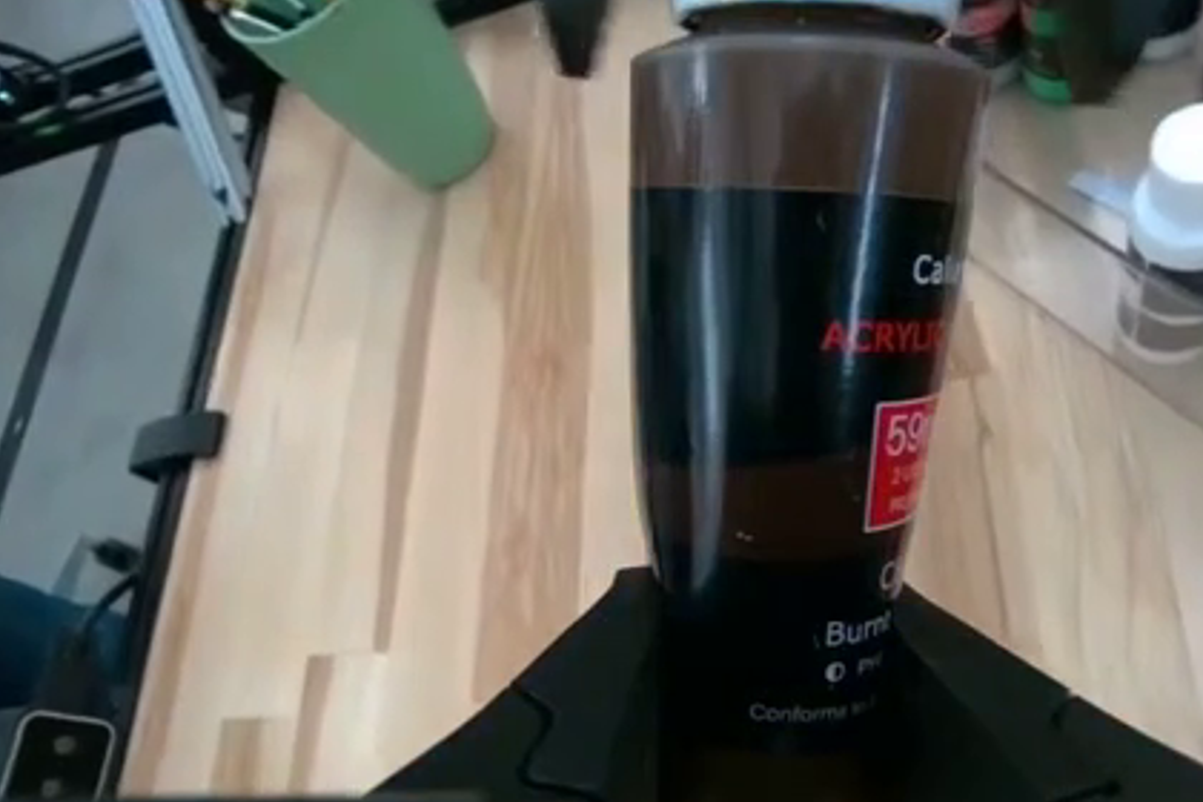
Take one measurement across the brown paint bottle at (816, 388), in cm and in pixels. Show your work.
Real size ≈ 2.8 cm
Edge pixels: (634, 388), (940, 388)
Size in the image = 940 − 634 = 306 px
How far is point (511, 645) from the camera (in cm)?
38.4
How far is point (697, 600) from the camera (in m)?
0.088
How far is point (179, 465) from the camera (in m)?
0.494
